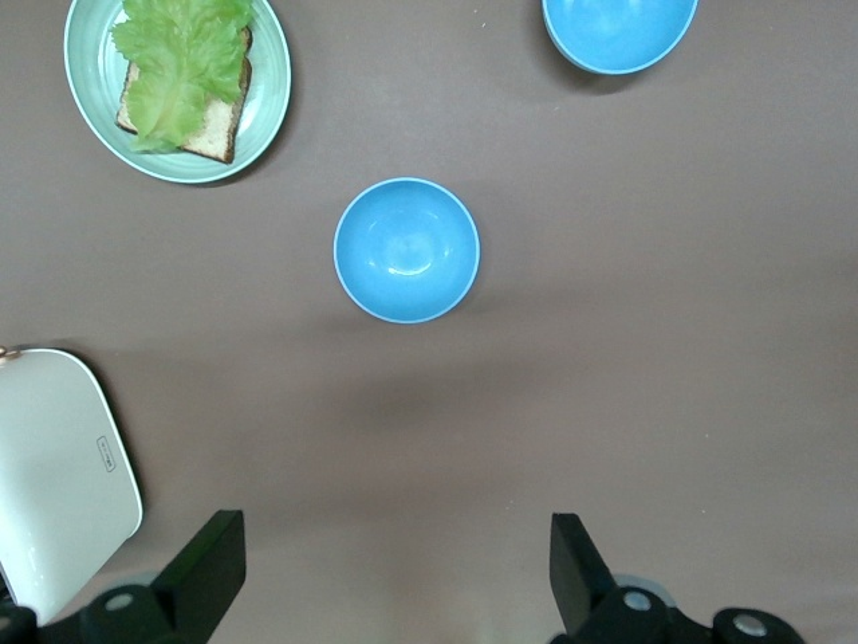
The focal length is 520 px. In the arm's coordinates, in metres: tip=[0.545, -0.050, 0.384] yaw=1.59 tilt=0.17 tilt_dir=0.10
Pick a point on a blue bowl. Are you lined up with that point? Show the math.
Blue bowl: pixel (406, 240)
Spot straight below the gripper: (417, 296)
Offset right in the image ~ -0.009 m
Offset up in the image ~ 0.053 m
Image right, in the arm's axes = (cos(yaw), sin(yaw)) = (cos(1.59), sin(1.59)) = (-0.019, 1.000)
Image up, in the arm's axes = (-sin(yaw), cos(yaw)) = (-1.000, -0.019)
Move = offset right * image right + offset up * image up = -0.009 * (-0.019, 1.000) + 0.053 * (-1.000, -0.019) = (-0.053, -0.010) m
Goal = tip + move = (0.545, -0.050) + (-0.053, -0.010) = (0.492, -0.060) m
Distance to move = sqrt((-0.053)**2 + (-0.010)**2) = 0.054 m
Lined up (within 0.02 m)? 0.054 >= 0.02, so no
